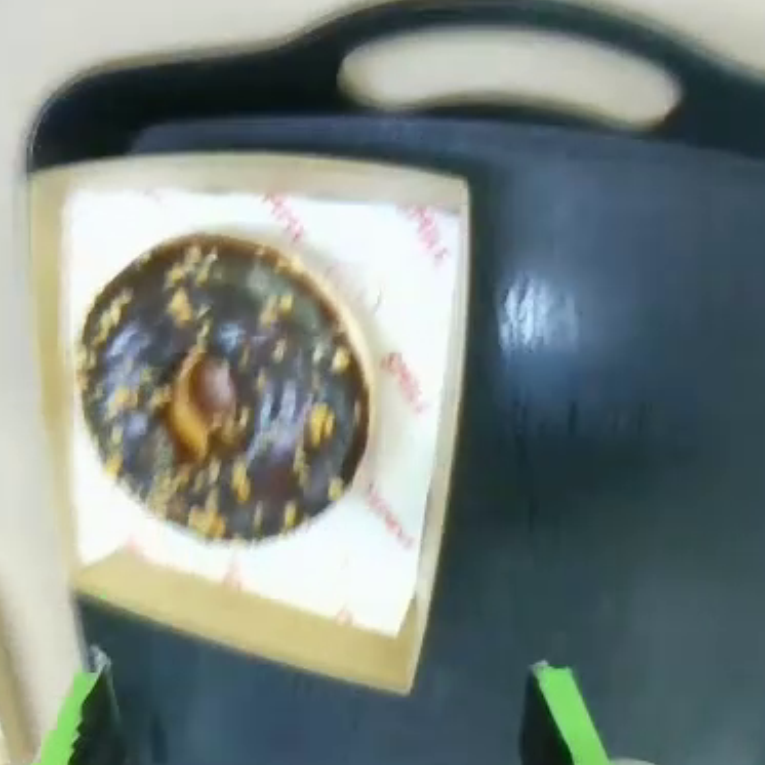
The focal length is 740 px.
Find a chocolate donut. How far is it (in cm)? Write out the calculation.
Position in the image: (218, 370)
Edge pixels: (143, 257), (301, 521)
Span in pixels = √((301 − 143)² + (521 − 257)²) = 308 px
Actual span ≈ 8.8 cm
Depth = focal length × actual span ÷ span in pixels = 740 × 8.8 ÷ 308 = 21.1 cm
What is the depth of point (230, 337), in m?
0.199
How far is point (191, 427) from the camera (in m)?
0.213
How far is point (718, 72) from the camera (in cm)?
13.1
